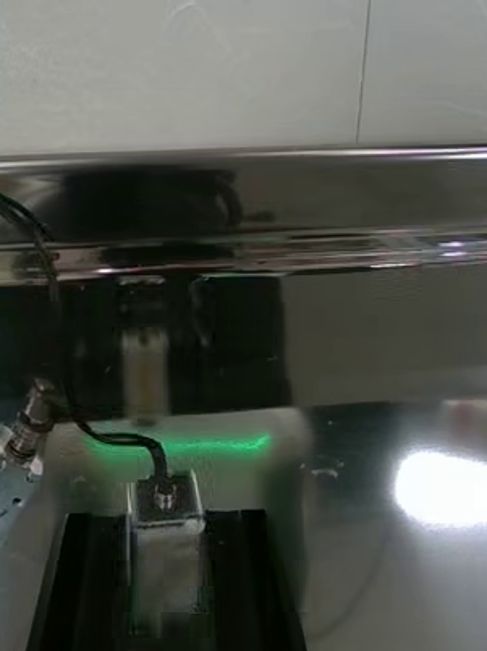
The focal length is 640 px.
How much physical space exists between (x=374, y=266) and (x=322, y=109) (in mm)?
33

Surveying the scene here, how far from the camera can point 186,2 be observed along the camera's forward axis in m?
0.10

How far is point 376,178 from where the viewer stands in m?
0.12

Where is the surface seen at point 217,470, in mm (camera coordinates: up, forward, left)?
(-30, 140, 6)

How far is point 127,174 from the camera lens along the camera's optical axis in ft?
0.36

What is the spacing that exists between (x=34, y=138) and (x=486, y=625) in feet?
0.52

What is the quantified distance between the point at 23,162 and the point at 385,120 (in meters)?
0.07

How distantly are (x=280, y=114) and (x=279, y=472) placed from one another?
0.08 m

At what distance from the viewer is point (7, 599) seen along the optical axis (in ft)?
0.47

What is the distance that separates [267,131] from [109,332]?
4.8cm

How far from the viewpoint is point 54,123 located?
0.10 m

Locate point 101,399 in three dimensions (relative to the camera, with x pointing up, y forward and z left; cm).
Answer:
(-1.5, 12.8, 2.8)

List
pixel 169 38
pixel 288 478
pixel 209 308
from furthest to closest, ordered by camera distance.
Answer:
pixel 288 478, pixel 209 308, pixel 169 38

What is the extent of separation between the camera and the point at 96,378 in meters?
0.13

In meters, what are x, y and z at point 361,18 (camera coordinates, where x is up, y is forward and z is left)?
(0.054, 0.108, -0.021)

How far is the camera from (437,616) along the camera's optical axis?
171mm

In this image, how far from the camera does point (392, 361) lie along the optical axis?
13.8 centimetres

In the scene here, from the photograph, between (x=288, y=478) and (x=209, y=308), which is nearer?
(x=209, y=308)

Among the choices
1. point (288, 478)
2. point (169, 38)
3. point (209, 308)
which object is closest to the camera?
point (169, 38)

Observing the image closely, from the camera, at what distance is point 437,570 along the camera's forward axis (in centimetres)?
16.5

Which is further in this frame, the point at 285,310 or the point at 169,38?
the point at 285,310

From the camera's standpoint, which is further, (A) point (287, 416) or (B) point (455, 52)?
(A) point (287, 416)

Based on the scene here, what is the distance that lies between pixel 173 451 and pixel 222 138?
65mm
